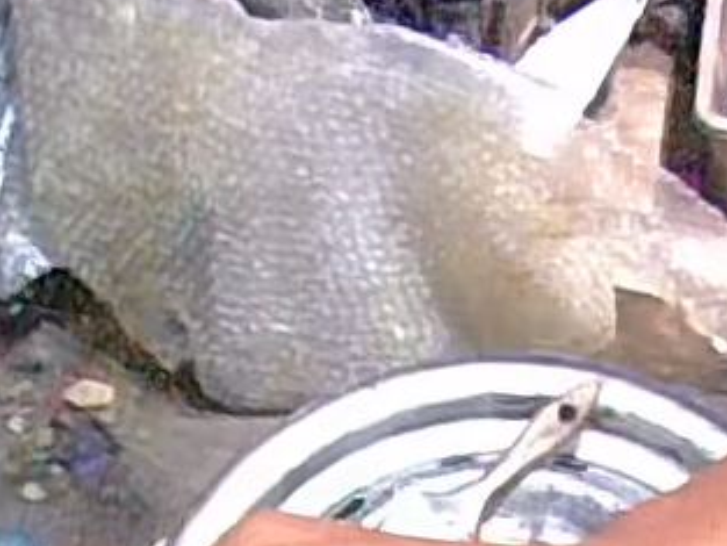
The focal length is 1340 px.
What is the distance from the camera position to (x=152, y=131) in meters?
0.924

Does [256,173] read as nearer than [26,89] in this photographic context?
Yes

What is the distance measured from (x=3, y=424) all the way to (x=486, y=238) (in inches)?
14.41

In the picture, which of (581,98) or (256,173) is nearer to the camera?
(256,173)

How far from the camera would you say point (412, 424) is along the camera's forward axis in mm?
796

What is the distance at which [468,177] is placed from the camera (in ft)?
2.869

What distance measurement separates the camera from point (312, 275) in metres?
0.907

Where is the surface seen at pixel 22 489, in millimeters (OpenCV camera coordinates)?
(-224, 141, 949)

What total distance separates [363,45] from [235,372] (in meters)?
0.255

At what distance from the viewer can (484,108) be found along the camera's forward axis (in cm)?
84.7

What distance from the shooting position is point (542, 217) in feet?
2.789

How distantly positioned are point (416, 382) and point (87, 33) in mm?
357

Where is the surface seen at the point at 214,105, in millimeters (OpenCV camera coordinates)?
(-95, -108, 875)

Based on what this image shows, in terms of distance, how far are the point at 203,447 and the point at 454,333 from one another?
7.43 inches

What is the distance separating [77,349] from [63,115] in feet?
0.561

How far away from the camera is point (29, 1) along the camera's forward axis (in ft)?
3.111

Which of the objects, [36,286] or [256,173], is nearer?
[256,173]

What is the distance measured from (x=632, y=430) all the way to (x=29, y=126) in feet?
1.554

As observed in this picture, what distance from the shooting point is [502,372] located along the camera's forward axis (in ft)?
2.598

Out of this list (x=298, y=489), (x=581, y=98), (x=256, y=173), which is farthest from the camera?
(x=581, y=98)

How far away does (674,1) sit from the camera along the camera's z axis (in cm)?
125.8

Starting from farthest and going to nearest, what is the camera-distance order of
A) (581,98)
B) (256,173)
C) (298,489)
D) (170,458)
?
1. (581,98)
2. (170,458)
3. (256,173)
4. (298,489)

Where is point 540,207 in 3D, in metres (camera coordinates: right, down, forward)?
(0.112, -0.041, 0.848)
